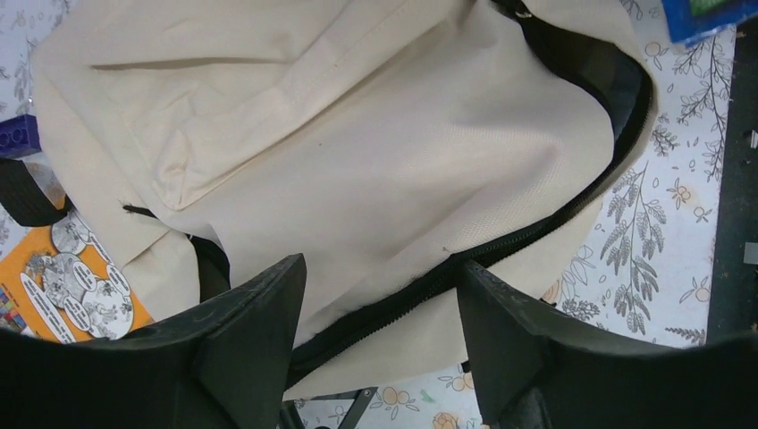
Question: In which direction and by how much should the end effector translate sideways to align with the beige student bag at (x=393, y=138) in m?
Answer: Looks like 0.008 m to the right.

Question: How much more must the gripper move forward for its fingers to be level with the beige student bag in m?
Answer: Close to 0.062 m.

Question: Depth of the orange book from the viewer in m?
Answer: Looks like 0.317 m.

